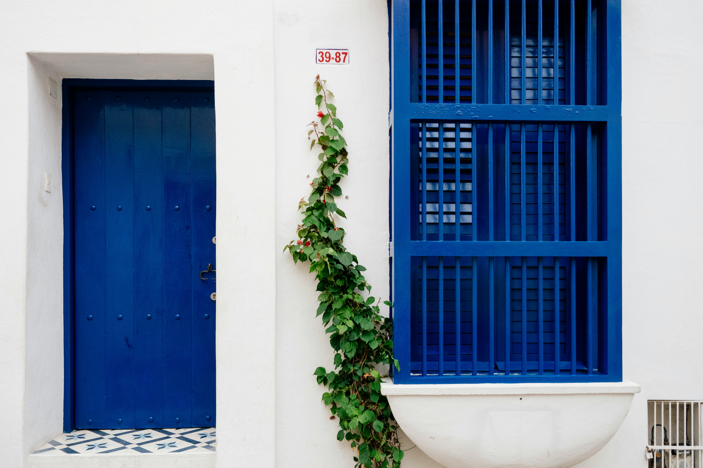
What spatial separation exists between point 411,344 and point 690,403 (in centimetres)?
173

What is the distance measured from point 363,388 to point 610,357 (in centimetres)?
131

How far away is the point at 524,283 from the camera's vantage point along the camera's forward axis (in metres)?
2.52

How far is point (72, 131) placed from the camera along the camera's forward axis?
3036mm

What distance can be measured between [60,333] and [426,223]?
2.30 m

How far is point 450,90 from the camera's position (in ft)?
8.95

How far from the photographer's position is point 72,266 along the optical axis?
118 inches

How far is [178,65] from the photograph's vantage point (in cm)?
280

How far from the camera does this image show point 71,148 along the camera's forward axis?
9.92ft

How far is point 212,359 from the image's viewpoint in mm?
3011

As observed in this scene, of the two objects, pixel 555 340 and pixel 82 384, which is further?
pixel 82 384

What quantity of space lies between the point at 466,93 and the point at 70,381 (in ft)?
9.65

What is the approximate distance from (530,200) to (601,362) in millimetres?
957

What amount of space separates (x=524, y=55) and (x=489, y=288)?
1246 millimetres

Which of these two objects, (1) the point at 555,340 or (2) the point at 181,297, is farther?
(2) the point at 181,297

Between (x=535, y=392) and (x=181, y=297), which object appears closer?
(x=535, y=392)

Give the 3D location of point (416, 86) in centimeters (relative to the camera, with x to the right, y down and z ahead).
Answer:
(37, -84, 272)

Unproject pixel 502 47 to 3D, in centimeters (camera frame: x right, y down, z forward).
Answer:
(88, -109, 280)

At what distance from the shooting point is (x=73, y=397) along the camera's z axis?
9.73 ft

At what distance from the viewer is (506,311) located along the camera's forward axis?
99.8 inches

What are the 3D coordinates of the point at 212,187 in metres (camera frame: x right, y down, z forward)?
(-0.88, -0.29, 3.04)
